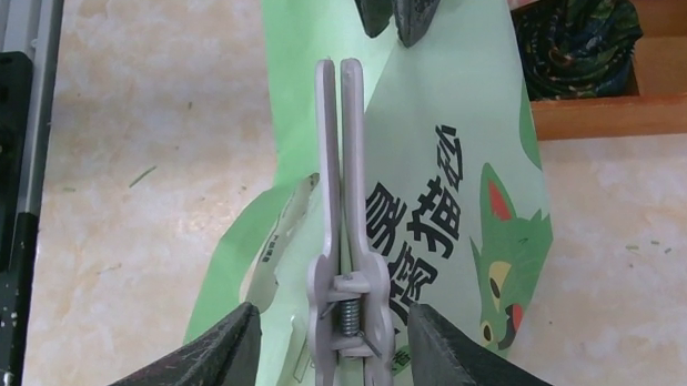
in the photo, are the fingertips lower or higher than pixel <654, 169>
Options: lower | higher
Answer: lower
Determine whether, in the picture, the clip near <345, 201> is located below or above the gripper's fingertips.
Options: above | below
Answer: above
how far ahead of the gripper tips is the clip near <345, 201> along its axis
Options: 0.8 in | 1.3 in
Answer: 1.3 in
